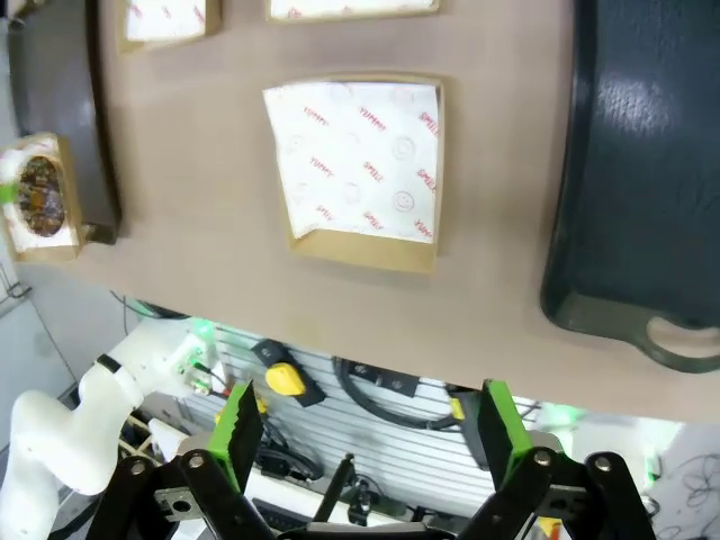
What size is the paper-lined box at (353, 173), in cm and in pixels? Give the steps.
Actual size ≈ 12.9 cm
Opposite edges: (279, 173), (442, 173)
Apparent size = 442 - 279 = 163 px
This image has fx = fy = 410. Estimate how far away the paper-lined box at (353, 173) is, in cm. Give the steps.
Distance = focal length · actual size / apparent size = 410 · 12.9 / 163 = 32.4 cm
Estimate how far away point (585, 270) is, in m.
0.286
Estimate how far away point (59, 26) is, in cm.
35.7
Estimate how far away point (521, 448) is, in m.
0.100
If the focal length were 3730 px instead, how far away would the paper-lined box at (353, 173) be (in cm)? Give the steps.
Distance = focal length · actual size / apparent size = 3730 · 12.9 / 163 = 295.2 cm
